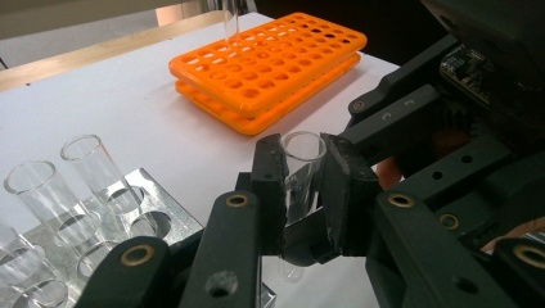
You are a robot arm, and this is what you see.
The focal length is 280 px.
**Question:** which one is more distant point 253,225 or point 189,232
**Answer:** My answer is point 189,232.

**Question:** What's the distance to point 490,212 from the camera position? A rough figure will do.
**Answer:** Point 490,212 sits about 8cm away.

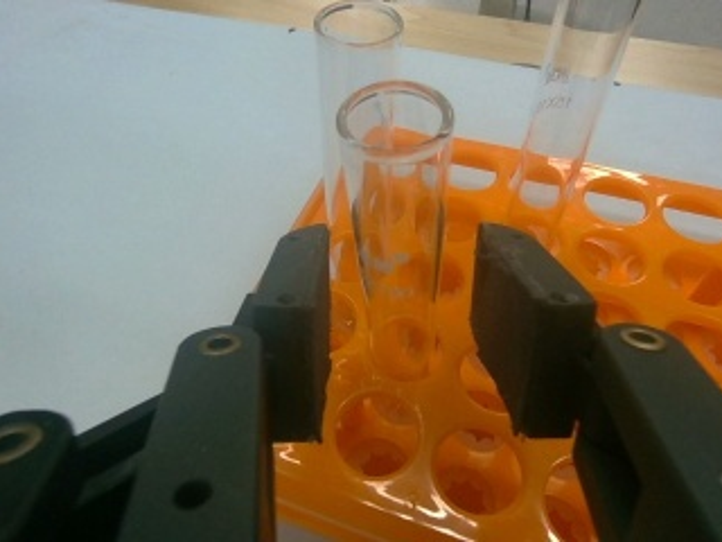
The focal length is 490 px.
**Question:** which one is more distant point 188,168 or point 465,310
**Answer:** My answer is point 188,168.

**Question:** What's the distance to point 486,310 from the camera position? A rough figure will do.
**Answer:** Point 486,310 sits about 9cm away.

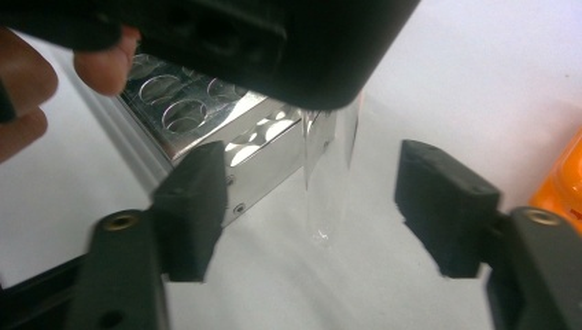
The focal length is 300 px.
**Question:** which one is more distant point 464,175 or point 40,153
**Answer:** My answer is point 40,153.

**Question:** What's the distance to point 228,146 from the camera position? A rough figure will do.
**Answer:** Point 228,146 sits about 14cm away.

